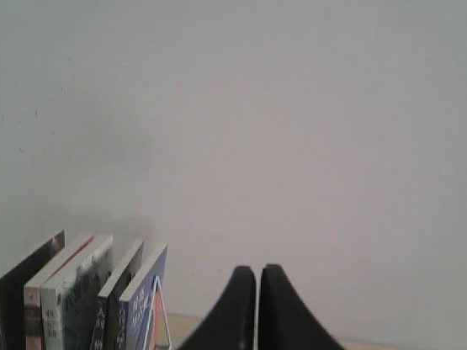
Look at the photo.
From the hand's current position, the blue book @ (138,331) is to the left.
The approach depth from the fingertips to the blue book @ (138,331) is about 29.9 centimetres.
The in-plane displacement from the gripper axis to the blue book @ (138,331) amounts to 14.0 centimetres left and 26.0 centimetres down.
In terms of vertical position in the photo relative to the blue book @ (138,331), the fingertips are further up.
